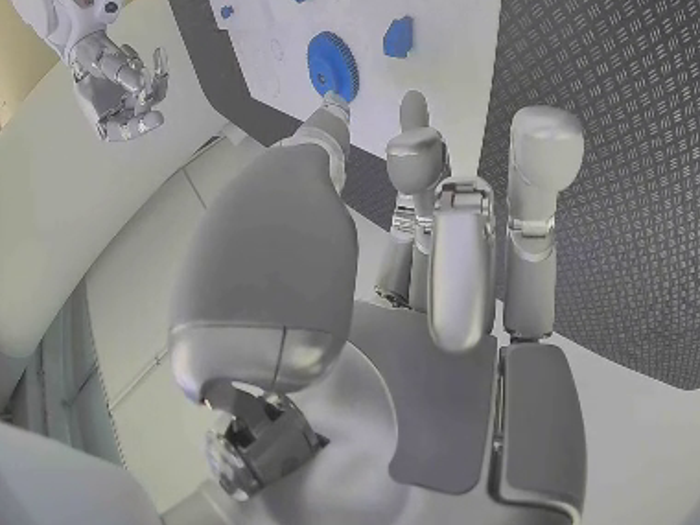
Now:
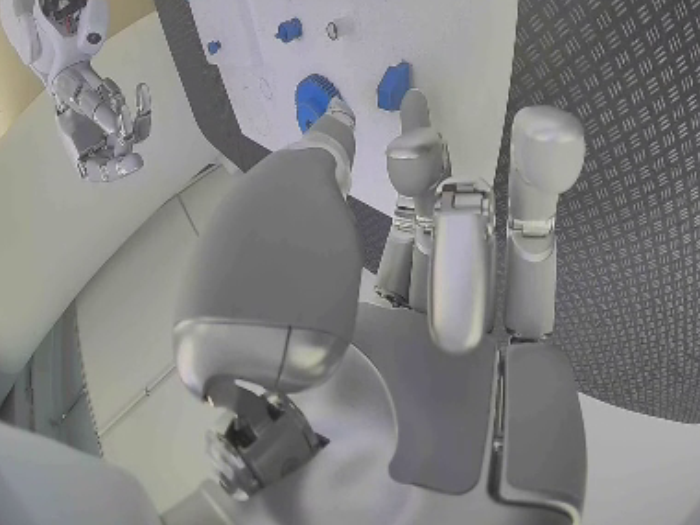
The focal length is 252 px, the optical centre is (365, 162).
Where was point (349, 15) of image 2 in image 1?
out of view
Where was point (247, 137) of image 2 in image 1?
[257, 100]
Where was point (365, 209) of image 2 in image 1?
[371, 159]
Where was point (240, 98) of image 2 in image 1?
[251, 61]
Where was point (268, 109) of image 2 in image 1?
[279, 69]
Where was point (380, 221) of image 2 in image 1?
[385, 171]
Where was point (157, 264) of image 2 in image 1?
[166, 233]
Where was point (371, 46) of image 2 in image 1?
[378, 4]
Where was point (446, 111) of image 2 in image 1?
[445, 60]
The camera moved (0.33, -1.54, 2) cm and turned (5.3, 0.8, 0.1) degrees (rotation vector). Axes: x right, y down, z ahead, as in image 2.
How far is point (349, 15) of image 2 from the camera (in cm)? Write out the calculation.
Match in image 1: out of view, so can't triangulate
Estimated depth ~ 15.1 cm
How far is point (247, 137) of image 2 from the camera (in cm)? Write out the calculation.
Match in image 1: (257, 100)
Lens distortion: too large to triangulate
Estimated depth ~ 38.3 cm
